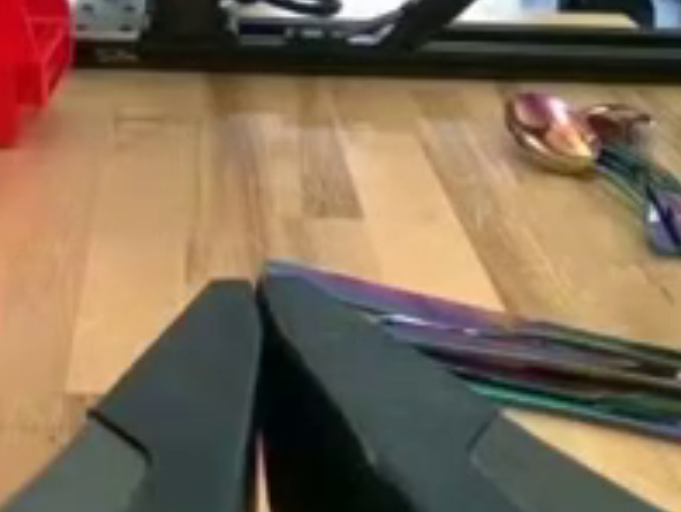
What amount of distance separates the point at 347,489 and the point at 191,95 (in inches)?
26.36

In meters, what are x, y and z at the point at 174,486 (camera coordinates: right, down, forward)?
(-0.010, 0.013, 0.065)

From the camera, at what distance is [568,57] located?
2.669 feet

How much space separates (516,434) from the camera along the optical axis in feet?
0.242

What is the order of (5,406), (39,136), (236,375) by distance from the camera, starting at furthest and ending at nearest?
1. (39,136)
2. (5,406)
3. (236,375)

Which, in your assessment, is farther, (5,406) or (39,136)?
(39,136)

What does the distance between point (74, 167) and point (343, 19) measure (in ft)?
0.931

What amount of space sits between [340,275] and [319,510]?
44.0 cm

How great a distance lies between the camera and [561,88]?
80.6cm

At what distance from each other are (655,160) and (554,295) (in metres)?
0.198

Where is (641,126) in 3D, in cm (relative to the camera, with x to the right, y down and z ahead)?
(18.1, -8.2, 71.9)

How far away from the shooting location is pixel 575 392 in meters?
0.454

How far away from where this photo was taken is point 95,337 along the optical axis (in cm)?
45.3

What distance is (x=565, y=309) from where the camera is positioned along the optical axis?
20.34 inches

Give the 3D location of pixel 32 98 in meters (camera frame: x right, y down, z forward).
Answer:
(-0.178, -0.091, 0.626)

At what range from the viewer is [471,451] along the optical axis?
73mm

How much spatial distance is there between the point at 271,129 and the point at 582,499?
0.629m

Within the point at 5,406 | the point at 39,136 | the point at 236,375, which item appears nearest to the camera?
the point at 236,375

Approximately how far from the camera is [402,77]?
801 millimetres

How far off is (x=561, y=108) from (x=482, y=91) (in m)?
0.075

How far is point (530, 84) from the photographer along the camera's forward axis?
811 millimetres

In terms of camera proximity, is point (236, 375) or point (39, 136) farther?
point (39, 136)
